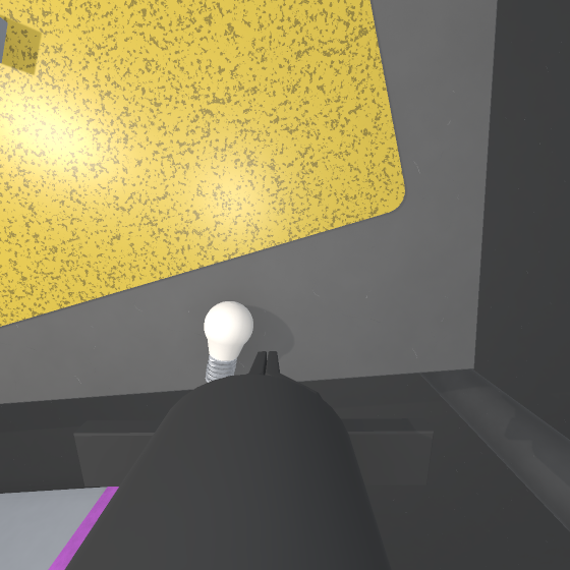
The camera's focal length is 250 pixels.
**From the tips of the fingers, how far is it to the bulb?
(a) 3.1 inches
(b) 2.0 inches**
(a)

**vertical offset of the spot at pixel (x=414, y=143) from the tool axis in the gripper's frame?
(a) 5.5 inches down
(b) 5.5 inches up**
(b)

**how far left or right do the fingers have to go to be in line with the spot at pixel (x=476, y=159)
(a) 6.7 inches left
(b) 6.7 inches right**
(b)

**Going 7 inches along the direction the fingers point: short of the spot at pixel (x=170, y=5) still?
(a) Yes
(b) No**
(b)

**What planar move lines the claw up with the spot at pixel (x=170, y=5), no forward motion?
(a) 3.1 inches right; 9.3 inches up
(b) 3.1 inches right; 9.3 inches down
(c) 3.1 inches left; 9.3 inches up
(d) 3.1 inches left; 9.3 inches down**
(c)

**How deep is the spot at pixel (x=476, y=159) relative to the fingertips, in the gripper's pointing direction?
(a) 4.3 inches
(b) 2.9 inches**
(a)

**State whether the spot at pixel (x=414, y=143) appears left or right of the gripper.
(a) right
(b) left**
(a)

